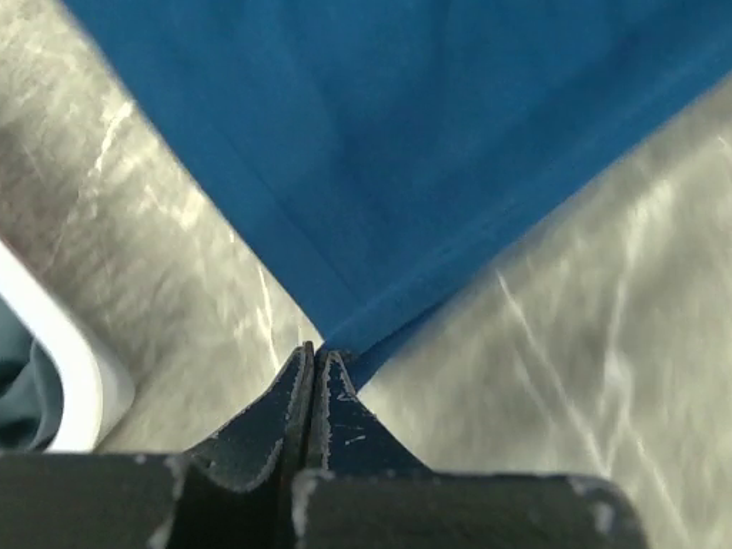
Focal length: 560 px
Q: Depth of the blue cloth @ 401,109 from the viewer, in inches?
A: It's 11.1 in away.
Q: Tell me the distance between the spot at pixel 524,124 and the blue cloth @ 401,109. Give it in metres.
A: I get 0.060 m.
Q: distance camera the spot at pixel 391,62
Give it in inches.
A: Close to 11.3 in.
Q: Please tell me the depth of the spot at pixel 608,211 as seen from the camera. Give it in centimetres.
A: Looks like 27.9 cm.
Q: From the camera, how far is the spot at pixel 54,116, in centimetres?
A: Its depth is about 33.1 cm.
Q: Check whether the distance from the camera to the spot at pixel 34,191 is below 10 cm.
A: nope
